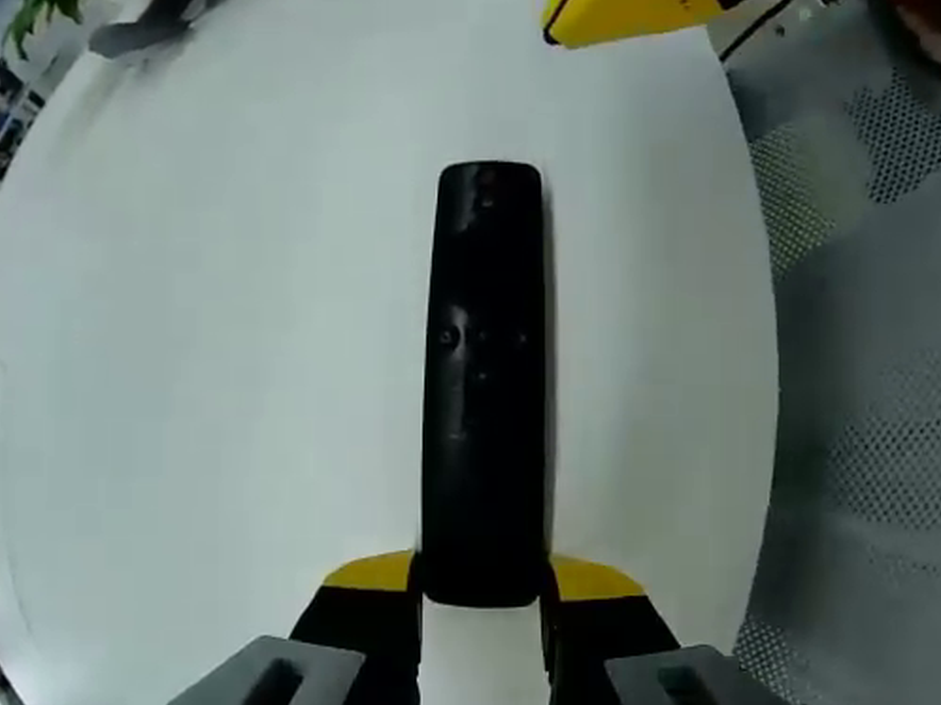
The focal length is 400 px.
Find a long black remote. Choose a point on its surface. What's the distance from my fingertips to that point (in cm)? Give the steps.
Where the fingertips would meet: pixel (480, 508), depth ~ 12.4 cm
Long black remote: pixel (481, 558), depth ~ 10.4 cm
Ahead = object depth - fingertip depth = 10.4 - 12.4 = -2.0 cm
Right of the fingertips ~ 0.1 cm
Down from the fingertips ~ 0.8 cm
Straight-line distance = sqrt(ahead**2 + right**2 + down**2) = sqrt((-2.0)**2 + 0.1**2 + 0.8**2) = 2.2 cm
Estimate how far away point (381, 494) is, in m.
0.128
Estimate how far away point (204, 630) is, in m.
0.118
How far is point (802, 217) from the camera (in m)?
0.134
